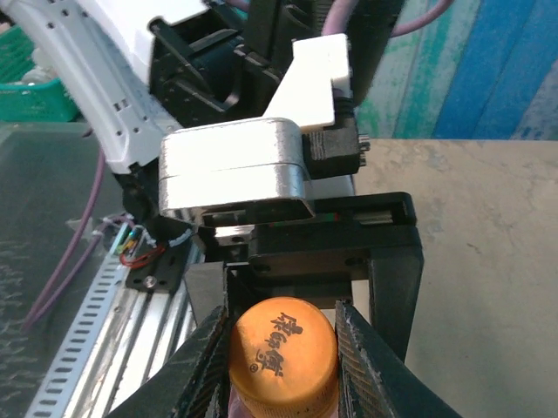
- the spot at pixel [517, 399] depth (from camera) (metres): 0.348
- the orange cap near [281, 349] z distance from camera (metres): 0.083
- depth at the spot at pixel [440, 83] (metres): 0.637
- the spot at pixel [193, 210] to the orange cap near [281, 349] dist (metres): 0.043
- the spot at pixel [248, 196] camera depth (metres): 0.089
